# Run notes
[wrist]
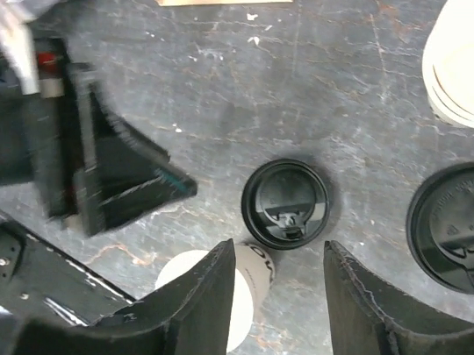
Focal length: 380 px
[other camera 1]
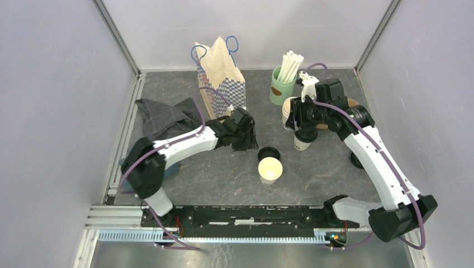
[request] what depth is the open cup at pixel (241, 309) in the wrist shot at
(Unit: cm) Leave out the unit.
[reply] 30.0
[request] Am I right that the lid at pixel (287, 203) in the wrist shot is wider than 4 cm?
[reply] yes
